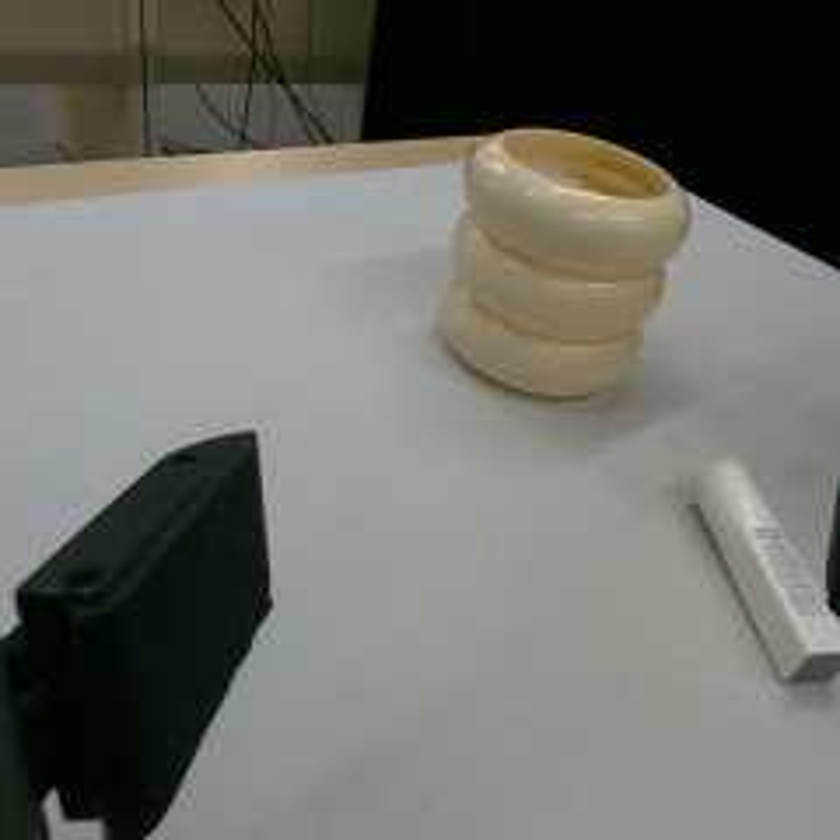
How wide is the small white tube at (x=803, y=631) from the gripper's point of view in meters? -> 0.024 m
So how long's the small white tube at (x=803, y=631) in meters? -> 0.090 m
What is the distance between the camera and the small white tube at (x=803, y=631) in meters? -> 0.251 m
